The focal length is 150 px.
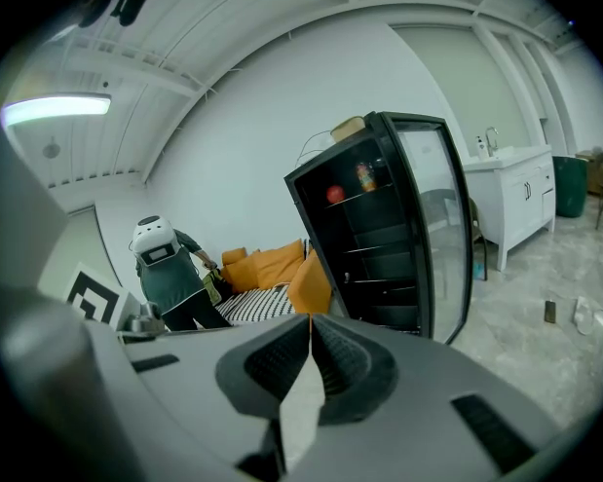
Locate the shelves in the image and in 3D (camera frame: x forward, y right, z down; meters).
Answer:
(378, 249), at (0.710, 0.401, 0.046)

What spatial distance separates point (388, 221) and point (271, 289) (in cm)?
108.1

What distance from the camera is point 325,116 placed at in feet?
3.163

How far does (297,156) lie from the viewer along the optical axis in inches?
44.90

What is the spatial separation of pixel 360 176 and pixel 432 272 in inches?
15.92

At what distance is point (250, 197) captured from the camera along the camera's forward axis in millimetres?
1394

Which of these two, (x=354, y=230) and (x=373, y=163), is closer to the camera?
(x=373, y=163)

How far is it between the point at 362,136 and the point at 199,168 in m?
1.954

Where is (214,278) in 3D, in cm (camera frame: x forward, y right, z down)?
(155.8, -101.0, 43.9)

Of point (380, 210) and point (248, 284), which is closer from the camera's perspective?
point (380, 210)

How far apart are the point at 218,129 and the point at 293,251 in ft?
5.165

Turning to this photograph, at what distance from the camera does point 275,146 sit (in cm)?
117.0

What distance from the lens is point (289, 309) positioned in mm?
910

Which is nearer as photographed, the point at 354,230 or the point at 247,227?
the point at 354,230

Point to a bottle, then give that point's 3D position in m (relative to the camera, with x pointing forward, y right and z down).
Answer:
(363, 176), at (0.499, 0.232, -0.243)

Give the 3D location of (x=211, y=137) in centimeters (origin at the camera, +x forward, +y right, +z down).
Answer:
(134.4, -103.5, -117.4)

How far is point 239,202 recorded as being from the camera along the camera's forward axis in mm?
1453

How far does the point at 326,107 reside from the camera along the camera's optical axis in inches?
36.89

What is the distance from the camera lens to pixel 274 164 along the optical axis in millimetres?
1223
